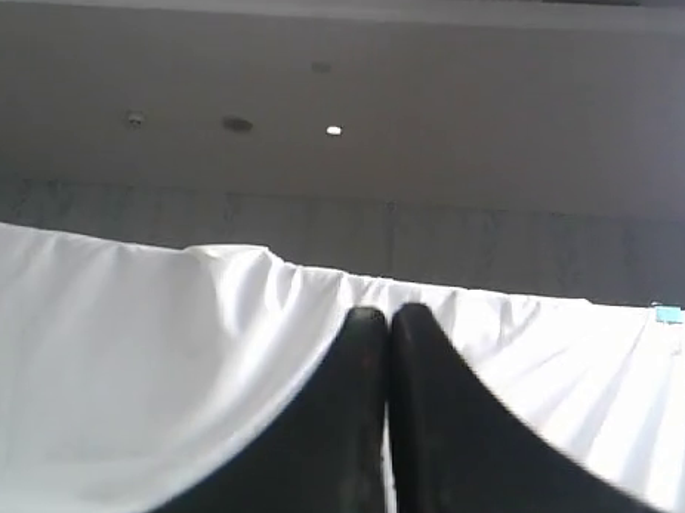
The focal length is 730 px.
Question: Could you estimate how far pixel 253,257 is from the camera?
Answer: Approximately 142.4 cm.

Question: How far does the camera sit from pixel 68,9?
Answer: Roughly 396.9 cm.

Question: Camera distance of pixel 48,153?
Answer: The depth is 562.0 cm.

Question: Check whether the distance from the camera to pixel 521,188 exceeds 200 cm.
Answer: yes

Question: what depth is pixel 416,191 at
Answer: I'd estimate 532.3 cm.

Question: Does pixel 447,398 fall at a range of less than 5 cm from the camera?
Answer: no

